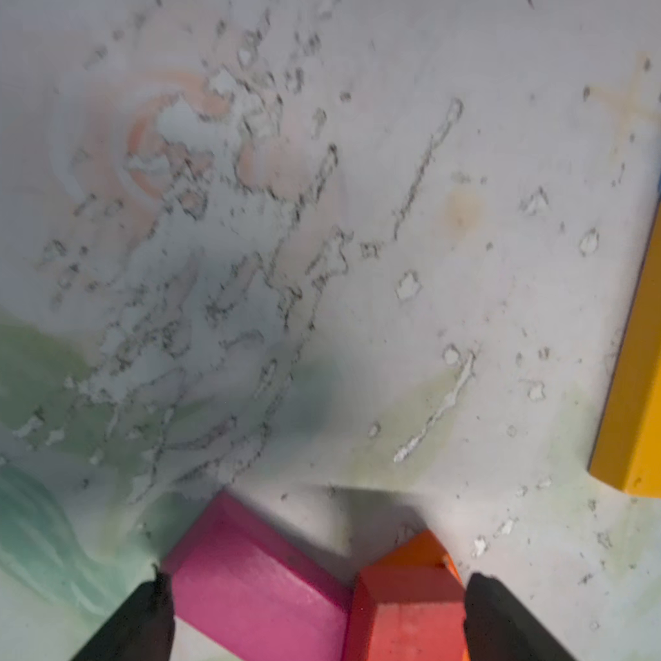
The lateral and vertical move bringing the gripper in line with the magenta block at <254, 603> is 1.8 centimetres left and 2.8 centimetres down.
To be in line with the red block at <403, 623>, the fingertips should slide 2.2 centimetres right.
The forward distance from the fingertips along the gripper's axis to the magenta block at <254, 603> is 1.4 centimetres.
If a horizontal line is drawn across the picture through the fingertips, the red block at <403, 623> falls below it.
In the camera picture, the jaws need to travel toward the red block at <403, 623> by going down.
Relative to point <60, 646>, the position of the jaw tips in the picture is higher.
